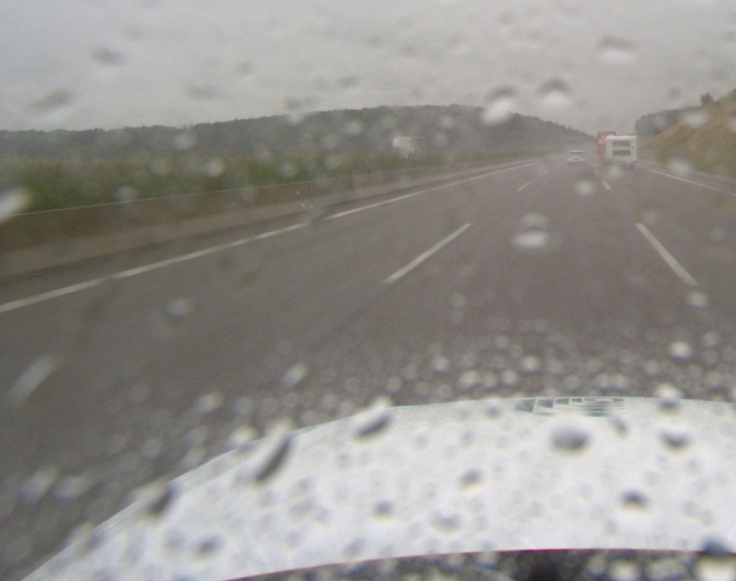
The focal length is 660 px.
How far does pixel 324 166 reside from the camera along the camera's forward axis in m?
21.8

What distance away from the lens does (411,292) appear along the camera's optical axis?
7.47m

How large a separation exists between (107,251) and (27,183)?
4.76ft

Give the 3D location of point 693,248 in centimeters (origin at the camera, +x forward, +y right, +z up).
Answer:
(927, 484, 50)

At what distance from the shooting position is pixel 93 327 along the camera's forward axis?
7.16m

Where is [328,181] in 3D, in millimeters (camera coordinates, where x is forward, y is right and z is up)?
(20326, -1050, 3154)

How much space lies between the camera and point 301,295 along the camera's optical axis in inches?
312

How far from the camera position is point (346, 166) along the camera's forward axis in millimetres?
23970

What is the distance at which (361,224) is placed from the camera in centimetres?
1495

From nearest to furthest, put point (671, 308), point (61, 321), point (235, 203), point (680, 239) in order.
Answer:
point (671, 308)
point (61, 321)
point (680, 239)
point (235, 203)

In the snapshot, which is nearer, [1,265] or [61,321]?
[61,321]

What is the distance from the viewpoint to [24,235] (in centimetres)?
1040

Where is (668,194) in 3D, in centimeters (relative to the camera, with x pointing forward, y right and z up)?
(1964, 948, 275)

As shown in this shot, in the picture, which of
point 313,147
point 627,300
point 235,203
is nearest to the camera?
point 627,300

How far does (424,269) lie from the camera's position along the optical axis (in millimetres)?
9039

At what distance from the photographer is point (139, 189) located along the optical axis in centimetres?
1363

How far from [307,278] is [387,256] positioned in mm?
1709

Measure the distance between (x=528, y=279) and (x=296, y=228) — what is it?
8.05 meters

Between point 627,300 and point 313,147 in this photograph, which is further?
point 313,147

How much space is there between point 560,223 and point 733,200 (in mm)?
6773

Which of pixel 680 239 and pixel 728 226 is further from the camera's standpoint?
pixel 728 226

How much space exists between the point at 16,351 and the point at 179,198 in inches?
330

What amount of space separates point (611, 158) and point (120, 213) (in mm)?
38181
